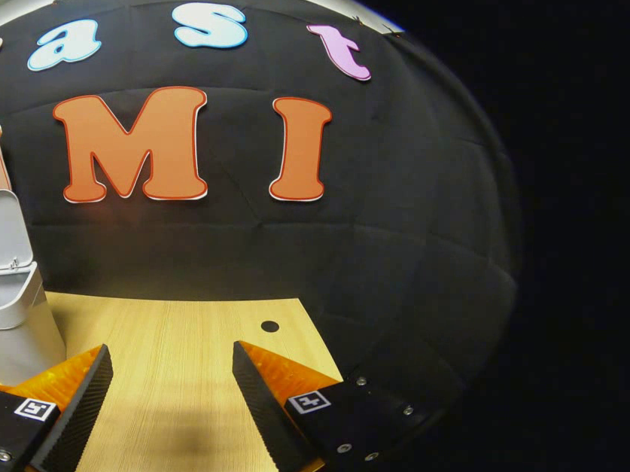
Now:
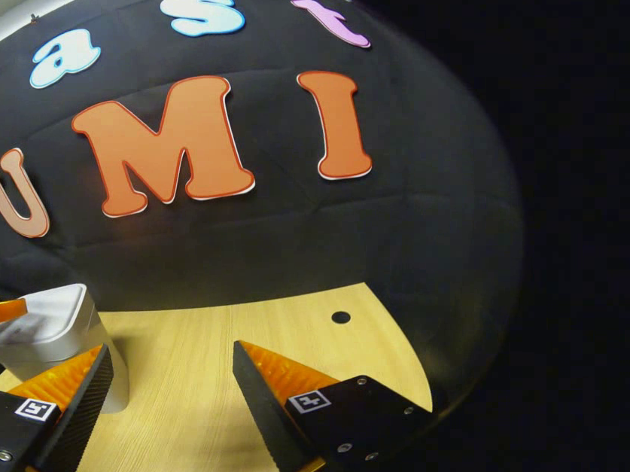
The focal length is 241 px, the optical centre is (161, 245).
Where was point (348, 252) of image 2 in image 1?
[285, 267]
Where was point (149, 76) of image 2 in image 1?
[136, 78]
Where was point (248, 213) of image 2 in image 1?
[196, 218]
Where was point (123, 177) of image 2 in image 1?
[89, 167]
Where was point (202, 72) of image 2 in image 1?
[186, 83]
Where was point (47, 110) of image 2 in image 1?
[35, 92]
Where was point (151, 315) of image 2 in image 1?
[92, 300]
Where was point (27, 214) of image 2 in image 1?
out of view
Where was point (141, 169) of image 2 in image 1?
[106, 162]
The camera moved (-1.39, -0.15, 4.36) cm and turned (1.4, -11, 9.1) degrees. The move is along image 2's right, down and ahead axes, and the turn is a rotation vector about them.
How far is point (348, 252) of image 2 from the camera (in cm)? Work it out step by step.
In image 1: (285, 267)
Lens distortion: too large to triangulate
Depth by eye ≈ 47.3 cm
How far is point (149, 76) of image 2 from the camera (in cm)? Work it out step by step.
In image 1: (136, 78)
Lens distortion: too large to triangulate
Depth by eye ≈ 39.8 cm
